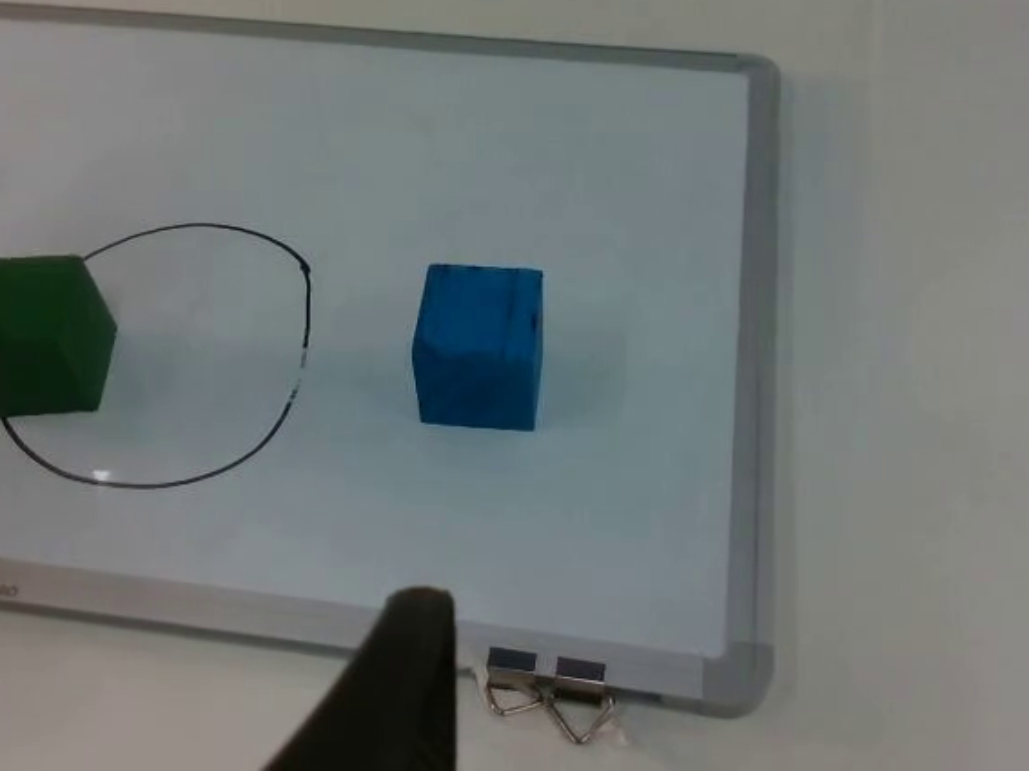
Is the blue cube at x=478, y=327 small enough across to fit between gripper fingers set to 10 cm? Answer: yes
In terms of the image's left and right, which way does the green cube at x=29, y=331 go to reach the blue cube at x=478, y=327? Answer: right
